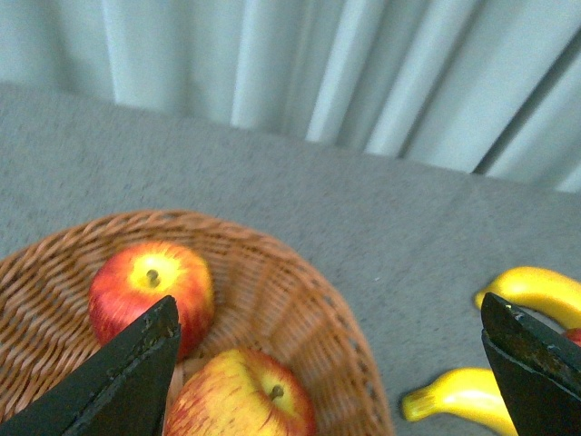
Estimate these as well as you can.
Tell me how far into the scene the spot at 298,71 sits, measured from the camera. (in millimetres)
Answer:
443
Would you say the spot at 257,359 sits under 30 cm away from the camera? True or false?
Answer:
True
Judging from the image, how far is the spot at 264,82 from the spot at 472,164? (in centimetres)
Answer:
30.7
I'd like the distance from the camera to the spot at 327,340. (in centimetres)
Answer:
22.3
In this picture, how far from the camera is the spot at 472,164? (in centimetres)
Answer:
50.3
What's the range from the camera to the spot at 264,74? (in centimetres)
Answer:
42.4
